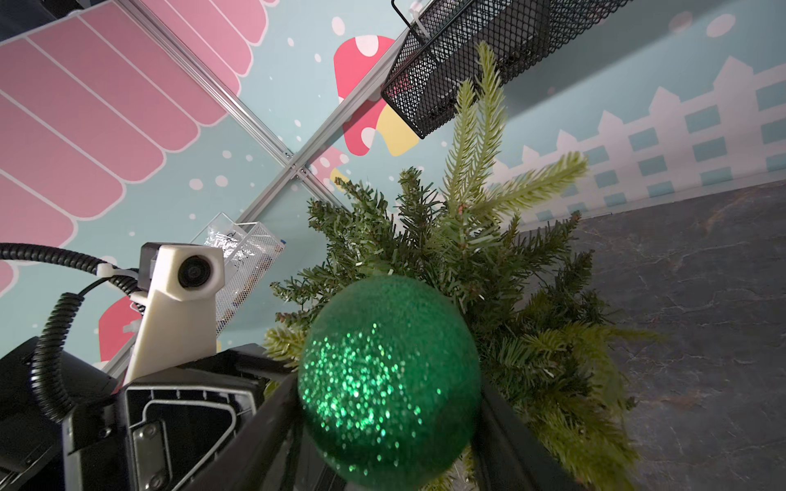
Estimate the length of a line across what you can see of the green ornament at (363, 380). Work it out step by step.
Actual span ≈ 5.1 cm
Endpoints: (299, 375), (479, 390)
Span in the image = √((479 - 299)² + (390 - 375)²) = 181 px
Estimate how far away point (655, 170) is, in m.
0.44
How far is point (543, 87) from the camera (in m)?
0.44
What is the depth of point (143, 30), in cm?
67.3
